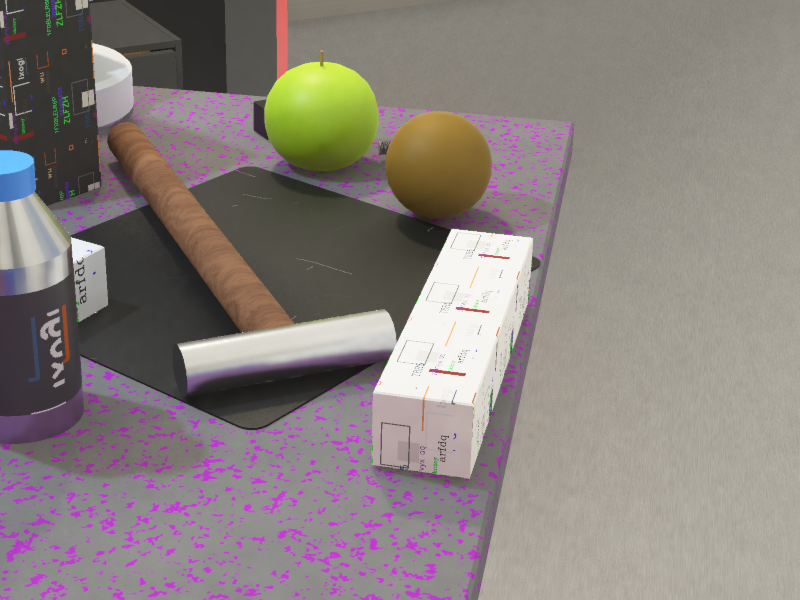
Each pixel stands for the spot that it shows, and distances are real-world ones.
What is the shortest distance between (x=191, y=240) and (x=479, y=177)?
18.3 centimetres

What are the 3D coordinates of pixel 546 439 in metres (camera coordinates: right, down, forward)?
(0.214, 0.204, 2.243)

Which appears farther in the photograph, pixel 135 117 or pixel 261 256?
pixel 135 117

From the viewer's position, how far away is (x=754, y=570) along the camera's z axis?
196.7 cm

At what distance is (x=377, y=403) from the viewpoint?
68.8cm

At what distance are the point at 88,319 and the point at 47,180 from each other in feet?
0.55

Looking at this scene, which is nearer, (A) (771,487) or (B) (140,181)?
(B) (140,181)

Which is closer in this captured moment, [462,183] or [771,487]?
[462,183]

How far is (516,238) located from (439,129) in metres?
0.12

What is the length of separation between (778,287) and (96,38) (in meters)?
1.31

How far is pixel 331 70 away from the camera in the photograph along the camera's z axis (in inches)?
39.68

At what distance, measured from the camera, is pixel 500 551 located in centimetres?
199.0

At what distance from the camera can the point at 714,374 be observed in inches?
95.86

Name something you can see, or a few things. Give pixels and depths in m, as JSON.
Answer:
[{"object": "ball", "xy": [438, 165], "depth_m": 0.922}, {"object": "hammer", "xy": [241, 295], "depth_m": 0.806}]

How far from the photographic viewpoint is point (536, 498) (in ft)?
6.90

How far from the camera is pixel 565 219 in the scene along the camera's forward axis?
2985 millimetres

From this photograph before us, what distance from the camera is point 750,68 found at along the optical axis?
12.787 ft

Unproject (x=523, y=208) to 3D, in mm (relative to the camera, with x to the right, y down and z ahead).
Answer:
(79, -59, 987)
